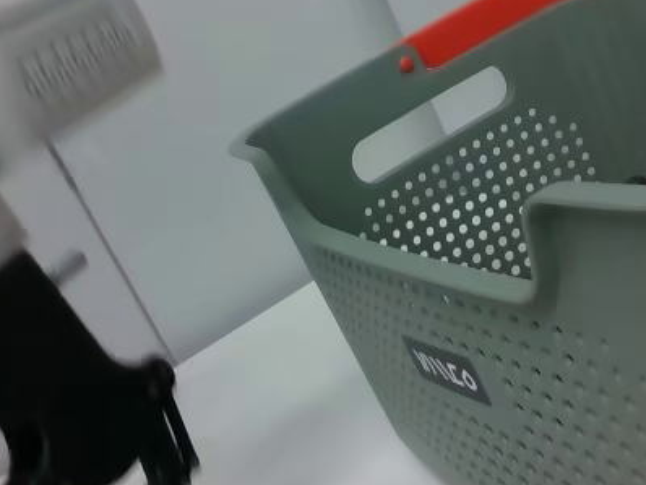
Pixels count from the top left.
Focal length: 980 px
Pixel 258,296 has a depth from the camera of 0.854 m.
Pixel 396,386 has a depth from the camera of 0.473 m.
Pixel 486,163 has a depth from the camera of 0.586 m.
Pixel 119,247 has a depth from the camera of 0.807 m.
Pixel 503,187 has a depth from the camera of 0.592 m.
